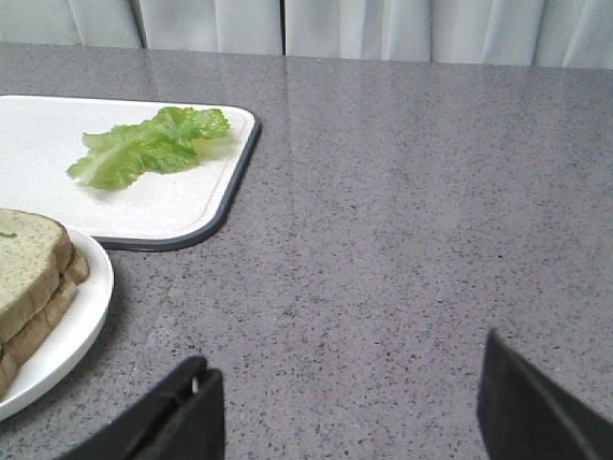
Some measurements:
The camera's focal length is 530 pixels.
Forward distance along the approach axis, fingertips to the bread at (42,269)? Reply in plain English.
Counting only the direction the gripper points, the bread at (42,269) is ahead of the jaw tips by 7.7 in.
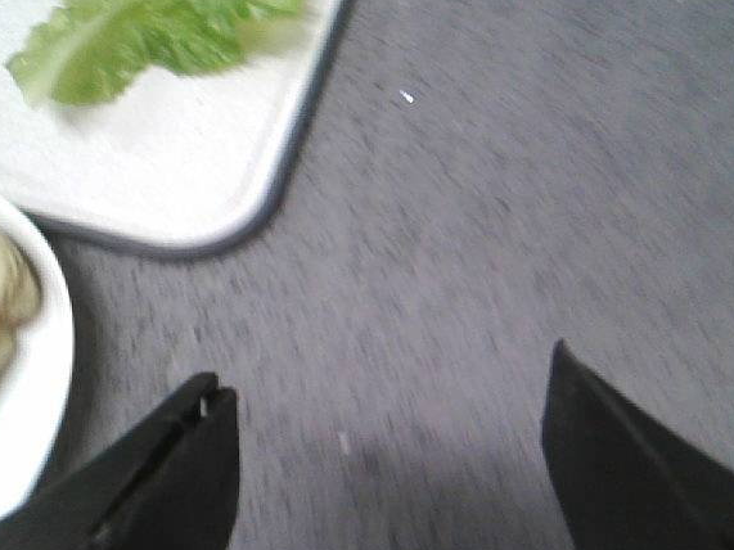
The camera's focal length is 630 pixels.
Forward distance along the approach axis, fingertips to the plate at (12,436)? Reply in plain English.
Counting only the direction the gripper points, the plate at (12,436) is ahead of the jaw tips by 3.4 in.
